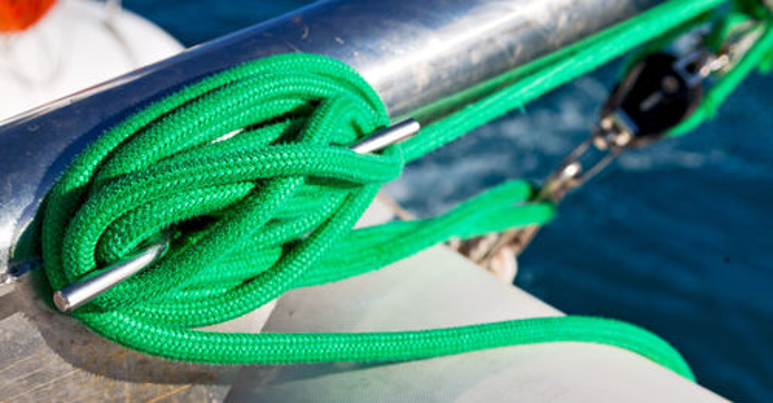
From this vantage point, how far off is the rope loop at 223,189 in cm? Just the number. 42.5
In the real world, how long is the metal peg at 160,246 in cm? Just the number. 14.5
For a two-finger grasp, how wide is the rope loop at 223,189 in cm? Just the number. 8.8
